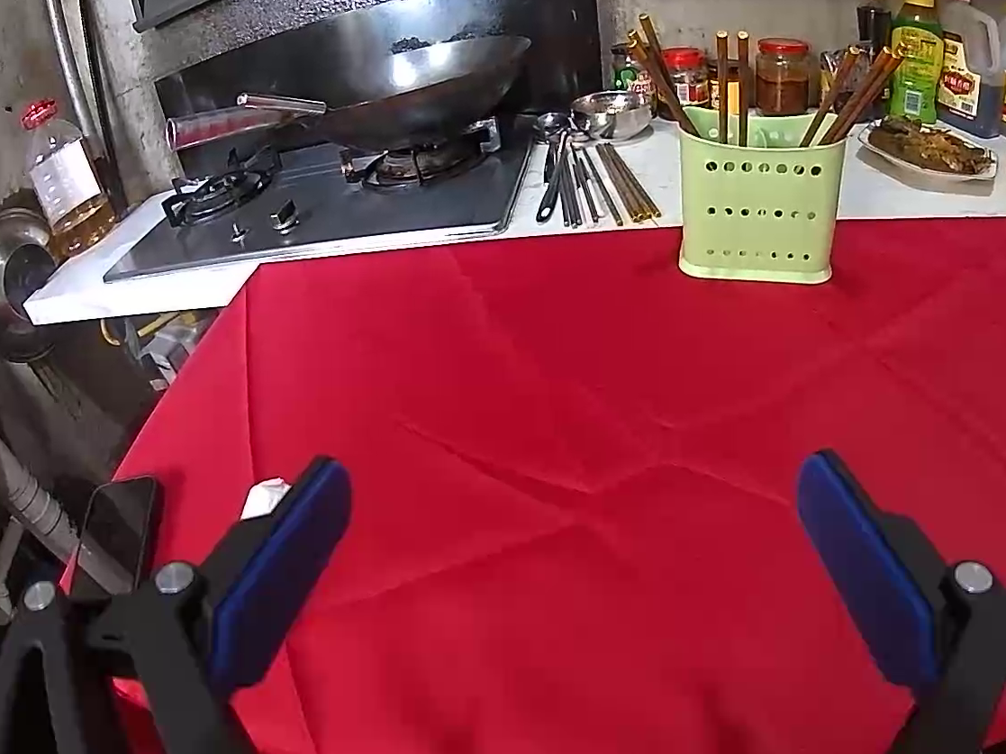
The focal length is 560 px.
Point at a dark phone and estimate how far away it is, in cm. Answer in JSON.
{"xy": [121, 521], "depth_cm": 29.5}
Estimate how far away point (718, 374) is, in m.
0.39
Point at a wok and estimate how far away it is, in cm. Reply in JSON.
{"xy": [411, 98], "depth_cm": 58.9}
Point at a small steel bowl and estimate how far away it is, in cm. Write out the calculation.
Position in the image: (601, 114)
Opposite edges: (570, 115), (653, 115)
Apparent span = 653 - 570 = 83 px
Actual span ~ 12.5 cm
Depth = focal length * actual span / apparent span = 560 * 12.5 / 83 = 84.3 cm
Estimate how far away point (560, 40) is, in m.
0.85
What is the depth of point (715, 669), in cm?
22.5
